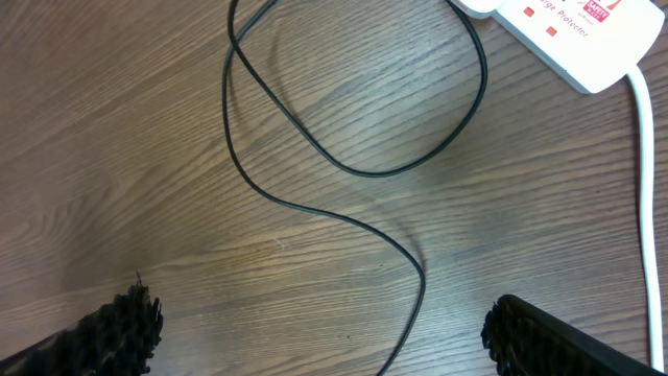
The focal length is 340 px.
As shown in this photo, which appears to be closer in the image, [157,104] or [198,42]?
[198,42]

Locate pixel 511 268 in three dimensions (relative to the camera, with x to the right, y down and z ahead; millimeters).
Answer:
(174, 79, 323)

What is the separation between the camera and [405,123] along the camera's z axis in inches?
12.58

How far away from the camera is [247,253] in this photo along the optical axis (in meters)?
0.406

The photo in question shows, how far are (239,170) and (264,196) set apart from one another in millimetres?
41

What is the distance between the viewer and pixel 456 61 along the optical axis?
0.295m

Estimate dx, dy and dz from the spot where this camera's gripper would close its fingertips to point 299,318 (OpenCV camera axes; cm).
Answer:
(-3.8, 12.3, 31.3)

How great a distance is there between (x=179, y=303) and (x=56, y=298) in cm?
23.9

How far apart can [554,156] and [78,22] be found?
531 mm

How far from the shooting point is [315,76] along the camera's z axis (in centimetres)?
33.3

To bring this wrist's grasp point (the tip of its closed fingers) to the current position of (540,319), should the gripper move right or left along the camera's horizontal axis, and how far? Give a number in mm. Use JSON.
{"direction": "right", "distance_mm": 48}

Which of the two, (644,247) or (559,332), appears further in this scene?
(644,247)

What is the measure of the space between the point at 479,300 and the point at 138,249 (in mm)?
427

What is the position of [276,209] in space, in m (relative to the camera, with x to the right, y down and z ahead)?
(-0.062, 0.025, 0.381)

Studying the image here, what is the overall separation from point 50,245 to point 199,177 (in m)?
0.305

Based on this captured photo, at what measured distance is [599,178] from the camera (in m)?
0.285

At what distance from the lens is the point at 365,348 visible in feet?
1.285

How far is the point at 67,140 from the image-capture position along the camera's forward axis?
44.6cm

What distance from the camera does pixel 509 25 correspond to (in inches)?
10.34

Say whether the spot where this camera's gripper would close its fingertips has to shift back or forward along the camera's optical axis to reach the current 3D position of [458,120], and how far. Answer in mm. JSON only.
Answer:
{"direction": "forward", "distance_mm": 211}

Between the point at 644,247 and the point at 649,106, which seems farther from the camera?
the point at 644,247

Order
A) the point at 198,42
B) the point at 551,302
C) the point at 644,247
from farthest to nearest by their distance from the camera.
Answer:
the point at 198,42 > the point at 551,302 > the point at 644,247

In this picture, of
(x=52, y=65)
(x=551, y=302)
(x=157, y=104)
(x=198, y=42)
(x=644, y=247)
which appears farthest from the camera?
(x=52, y=65)

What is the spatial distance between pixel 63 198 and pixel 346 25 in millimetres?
457

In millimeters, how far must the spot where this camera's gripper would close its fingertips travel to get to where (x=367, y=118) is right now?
257

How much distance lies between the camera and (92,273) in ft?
1.617

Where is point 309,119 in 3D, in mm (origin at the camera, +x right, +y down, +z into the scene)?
(-22, -68, 345)
